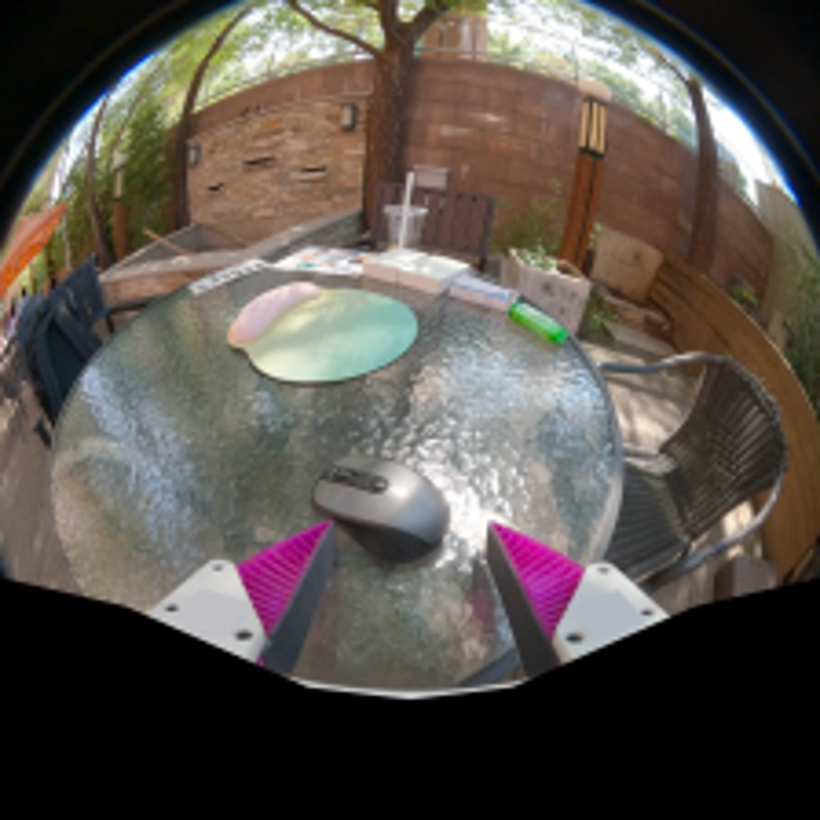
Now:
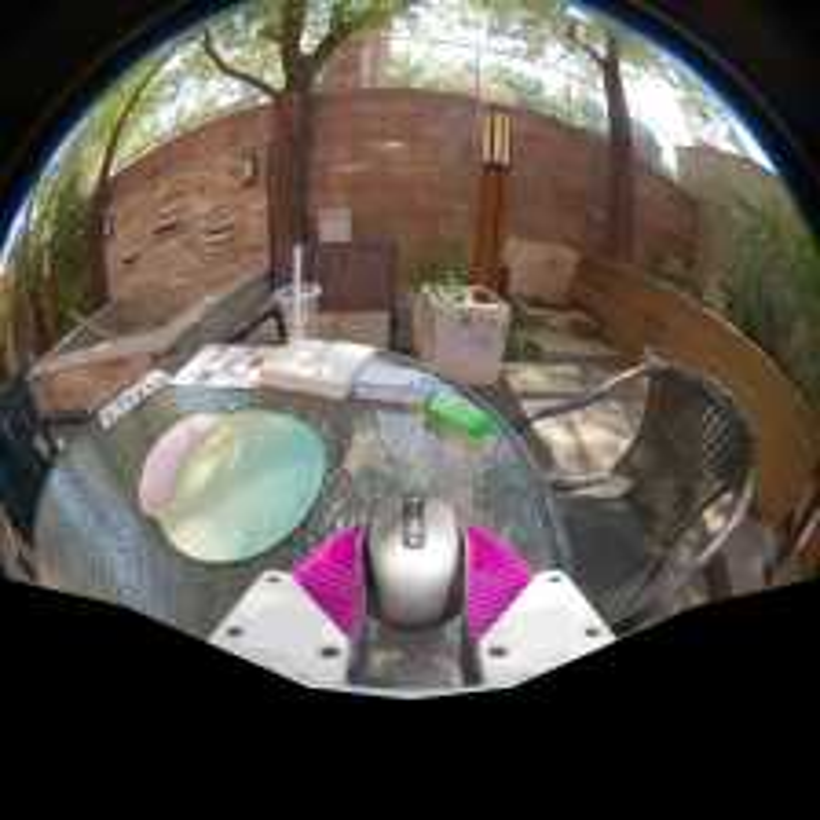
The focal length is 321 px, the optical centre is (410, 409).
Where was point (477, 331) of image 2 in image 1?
[557, 300]
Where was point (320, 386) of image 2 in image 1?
[419, 280]
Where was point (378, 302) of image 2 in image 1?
[470, 248]
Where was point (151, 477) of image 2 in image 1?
[249, 317]
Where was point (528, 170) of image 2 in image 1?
[622, 164]
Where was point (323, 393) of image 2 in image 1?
[421, 287]
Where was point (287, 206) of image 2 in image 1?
[384, 156]
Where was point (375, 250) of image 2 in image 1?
[472, 202]
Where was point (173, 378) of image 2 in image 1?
[274, 265]
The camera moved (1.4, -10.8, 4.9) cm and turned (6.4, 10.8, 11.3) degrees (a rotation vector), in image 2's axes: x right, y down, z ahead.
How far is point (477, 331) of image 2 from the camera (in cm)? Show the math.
Match in image 1: (557, 300)
Lens distortion: too large to triangulate
Depth by eye ≈ 171.0 cm
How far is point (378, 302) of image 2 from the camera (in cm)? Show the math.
Match in image 1: (470, 248)
Lens distortion: too large to triangulate
Depth by eye ≈ 118.0 cm
